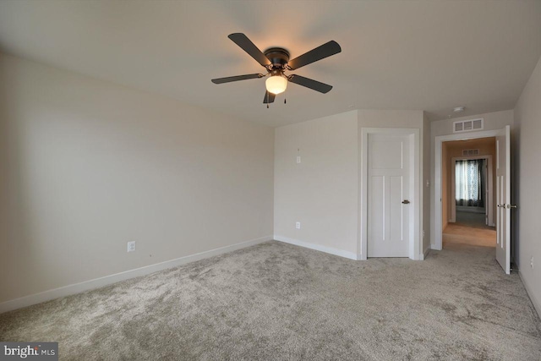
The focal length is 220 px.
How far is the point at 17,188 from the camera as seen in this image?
6.90ft

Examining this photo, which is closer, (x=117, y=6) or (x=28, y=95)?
(x=117, y=6)

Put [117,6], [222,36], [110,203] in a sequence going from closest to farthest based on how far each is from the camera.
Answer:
1. [117,6]
2. [222,36]
3. [110,203]

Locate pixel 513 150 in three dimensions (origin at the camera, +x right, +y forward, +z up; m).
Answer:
(3.56, 3.26, 0.43)

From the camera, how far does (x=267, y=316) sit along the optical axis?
203cm

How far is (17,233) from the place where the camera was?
6.90ft

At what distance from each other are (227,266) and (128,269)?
4.06 ft

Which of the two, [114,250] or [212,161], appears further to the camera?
[212,161]

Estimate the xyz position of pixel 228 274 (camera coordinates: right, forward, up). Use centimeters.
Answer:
(-55, 294, -123)

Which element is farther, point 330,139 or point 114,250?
point 330,139

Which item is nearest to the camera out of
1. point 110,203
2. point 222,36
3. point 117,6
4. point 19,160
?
point 117,6

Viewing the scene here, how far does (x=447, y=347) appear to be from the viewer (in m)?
1.67

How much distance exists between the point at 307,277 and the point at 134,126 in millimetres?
2911

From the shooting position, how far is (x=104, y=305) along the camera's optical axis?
7.18ft

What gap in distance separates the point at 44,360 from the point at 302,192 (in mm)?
3647

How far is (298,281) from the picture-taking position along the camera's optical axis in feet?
8.96

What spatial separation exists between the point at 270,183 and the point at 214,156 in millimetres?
1444

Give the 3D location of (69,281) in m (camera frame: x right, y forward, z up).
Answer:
(-2.14, 2.38, -1.07)

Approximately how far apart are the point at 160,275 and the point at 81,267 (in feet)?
2.72

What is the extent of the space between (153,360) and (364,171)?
3340mm

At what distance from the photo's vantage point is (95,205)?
2533mm

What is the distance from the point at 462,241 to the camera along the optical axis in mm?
4645

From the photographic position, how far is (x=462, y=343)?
171 cm
